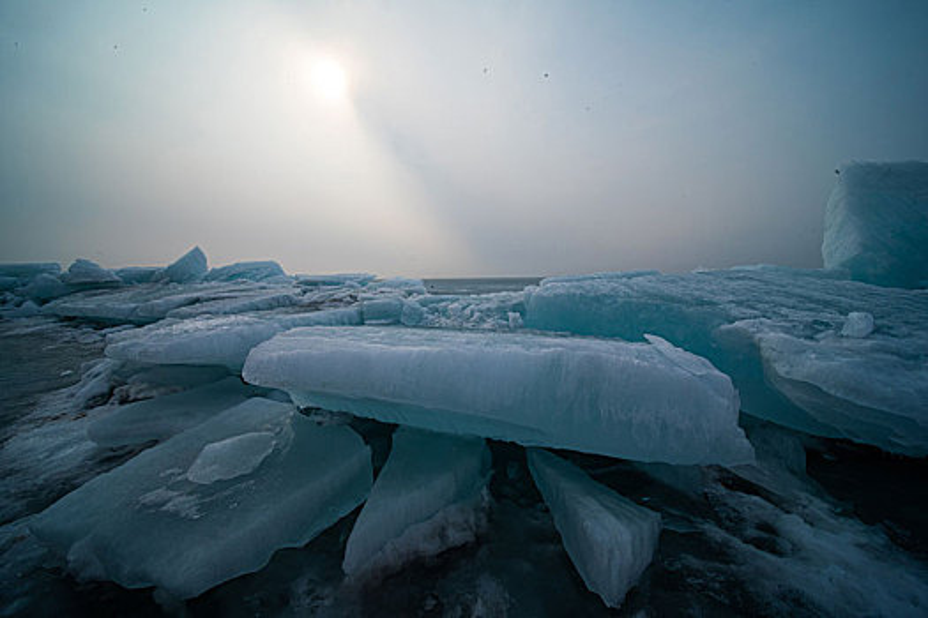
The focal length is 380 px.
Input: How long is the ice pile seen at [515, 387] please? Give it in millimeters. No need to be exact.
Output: 1569
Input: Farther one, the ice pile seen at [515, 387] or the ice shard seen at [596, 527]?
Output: ice pile
